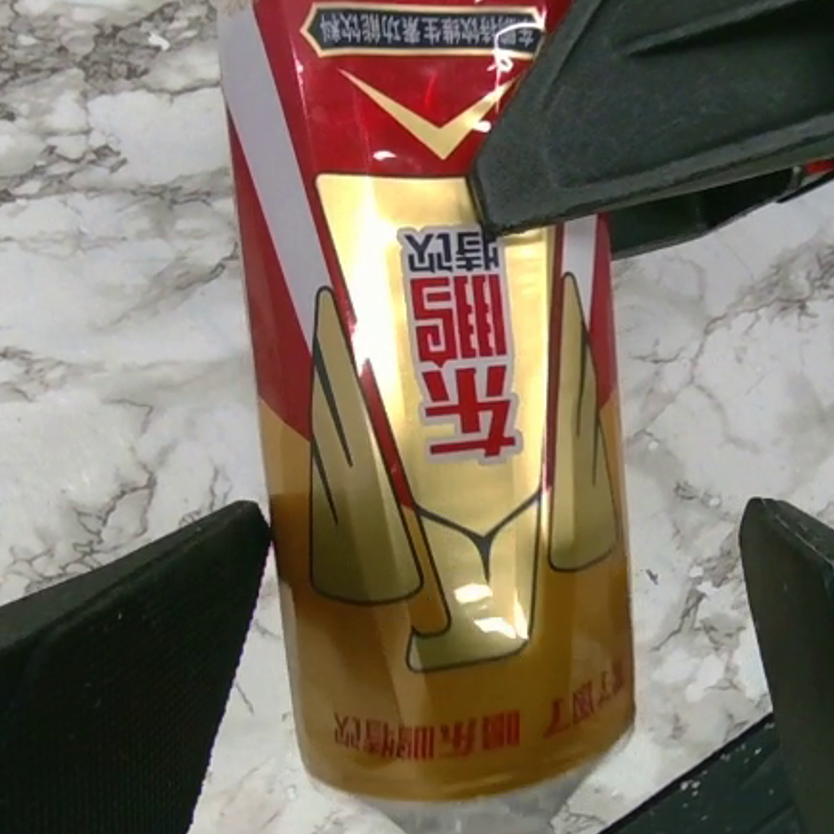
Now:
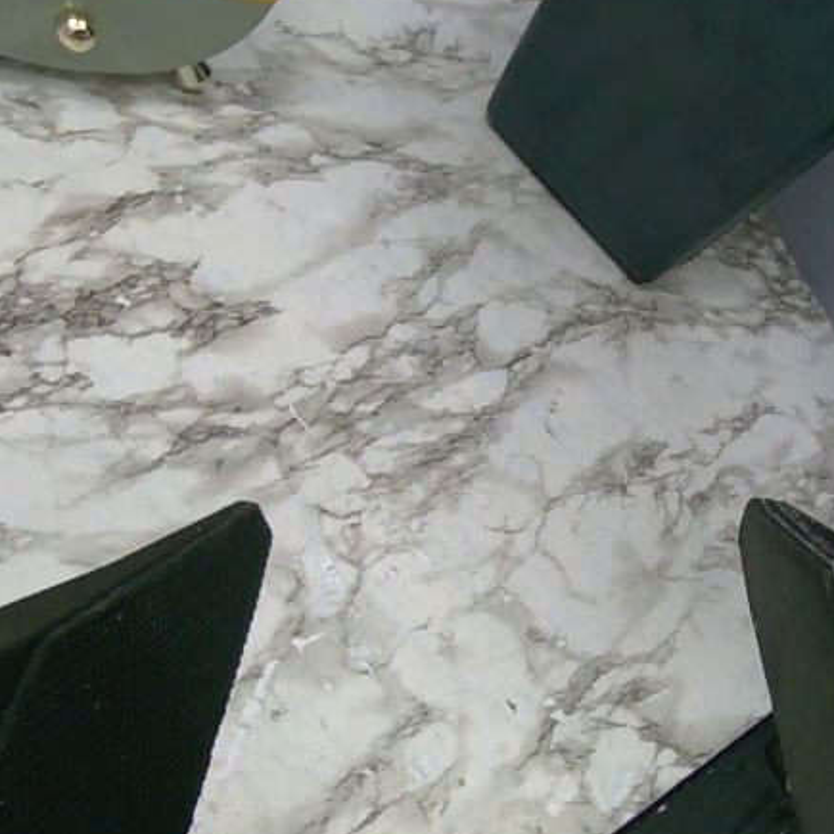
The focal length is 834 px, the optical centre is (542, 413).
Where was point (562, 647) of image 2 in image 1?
[715, 505]
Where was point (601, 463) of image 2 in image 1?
[776, 271]
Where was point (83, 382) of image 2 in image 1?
[113, 159]
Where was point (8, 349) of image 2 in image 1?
[11, 112]
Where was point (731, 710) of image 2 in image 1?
out of view
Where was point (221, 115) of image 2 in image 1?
out of view
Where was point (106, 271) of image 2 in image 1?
out of view
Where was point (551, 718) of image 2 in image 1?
[697, 590]
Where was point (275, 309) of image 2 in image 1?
hidden
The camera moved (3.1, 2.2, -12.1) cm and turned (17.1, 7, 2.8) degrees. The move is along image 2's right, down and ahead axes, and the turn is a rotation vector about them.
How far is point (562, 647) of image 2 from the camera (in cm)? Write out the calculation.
Match in image 1: (715, 505)
Lens distortion: small
With the camera's turn undone = (715, 505) rotated by (-17.1, -7, -2.8) degrees = (631, 763)
Parallax in y = 763 - 647 = 116 px
Pixels from centre = 763 - 413 = 350 px
Depth = (focal length × move down - pixels from centre × move ahead) / parallax = (834 × 2.2 - 350 × (-12.1)) / 116 = (1834.8 - (-4235)) / 116 = 6069.8 / 116 = 52.3 cm
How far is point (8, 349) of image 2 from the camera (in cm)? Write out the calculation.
Match in image 1: (11, 112)
Lens distortion: small
With the camera's turn undone = (11, 112) rotated by (-17.1, -7, -2.8) degrees = (-117, 388)
Parallax in x = -117 - 8 = -125 px
Pixels from centre = -117 - 542 = -659 px
Depth = (focal length × move right - pixels from centre × move ahead) / parallax = (834 × 3.1 - (-659) × (-12.1)) / (-125) = (2585.4 - 7973.9) / (-125) = -5388.5 / (-125) = 43.1 cm
